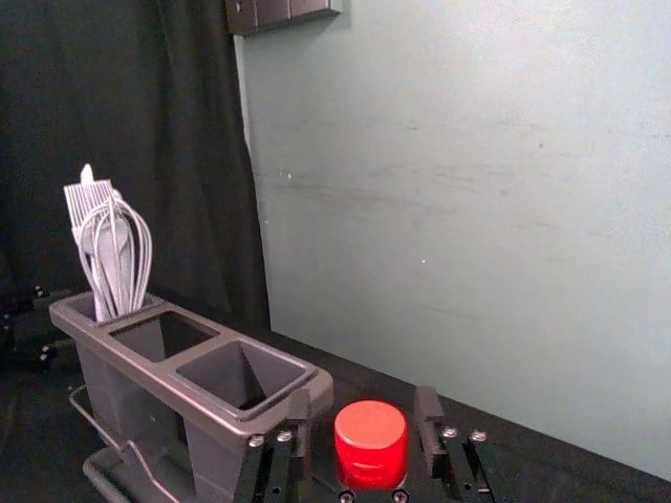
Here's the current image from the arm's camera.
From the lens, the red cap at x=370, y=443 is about 0.139m away.
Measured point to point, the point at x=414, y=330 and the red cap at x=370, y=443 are 0.686m apart.
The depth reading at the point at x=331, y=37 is 0.744m.
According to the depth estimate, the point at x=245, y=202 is 0.943m from the camera.
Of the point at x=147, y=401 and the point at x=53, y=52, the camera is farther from the point at x=53, y=52.
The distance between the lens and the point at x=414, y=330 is 0.804m.
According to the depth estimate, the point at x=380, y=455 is 0.138m from the camera.
